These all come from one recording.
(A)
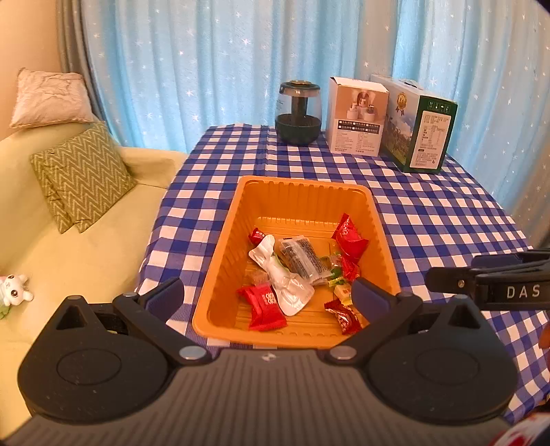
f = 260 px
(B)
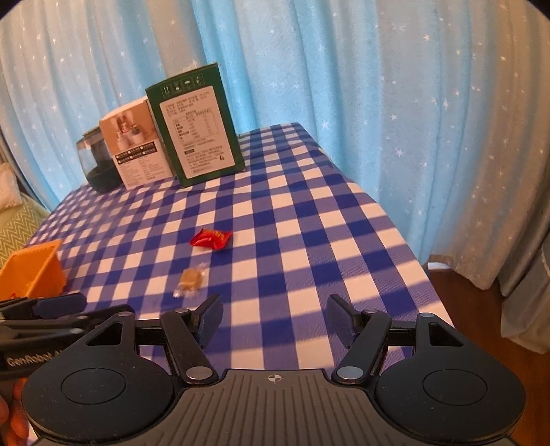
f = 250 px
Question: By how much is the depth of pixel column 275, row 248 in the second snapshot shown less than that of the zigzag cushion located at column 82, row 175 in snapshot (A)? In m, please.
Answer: 0.56

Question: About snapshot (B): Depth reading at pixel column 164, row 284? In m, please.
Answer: 0.28

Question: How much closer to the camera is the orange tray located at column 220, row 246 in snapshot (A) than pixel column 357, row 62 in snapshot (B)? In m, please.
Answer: 0.23

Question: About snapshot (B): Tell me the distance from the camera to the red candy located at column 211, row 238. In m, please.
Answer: 0.31

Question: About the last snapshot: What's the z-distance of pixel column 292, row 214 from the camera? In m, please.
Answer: 0.33

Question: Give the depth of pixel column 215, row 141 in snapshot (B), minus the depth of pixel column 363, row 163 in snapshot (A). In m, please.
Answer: -0.18

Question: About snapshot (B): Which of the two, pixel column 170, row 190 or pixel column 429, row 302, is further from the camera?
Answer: pixel column 170, row 190

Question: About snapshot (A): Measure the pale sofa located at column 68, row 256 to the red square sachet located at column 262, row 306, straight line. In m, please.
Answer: 0.89

